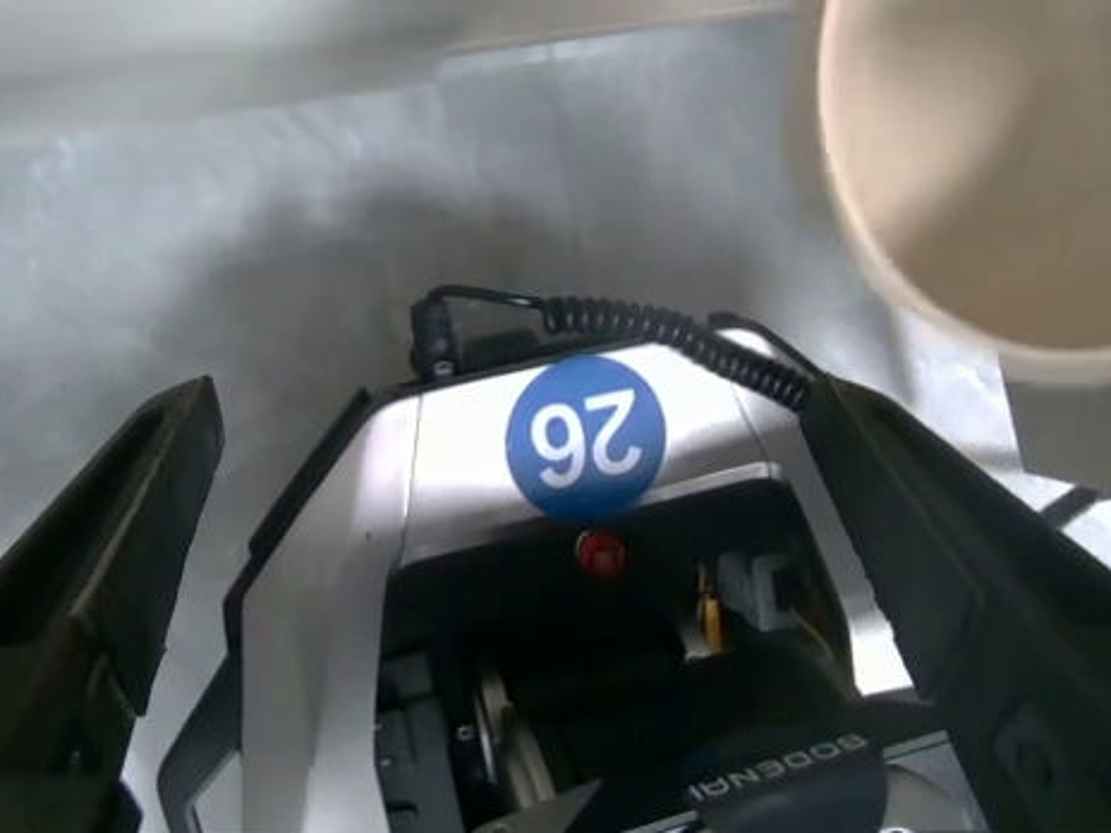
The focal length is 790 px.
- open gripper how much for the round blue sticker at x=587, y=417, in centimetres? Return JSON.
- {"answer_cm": 9.7}
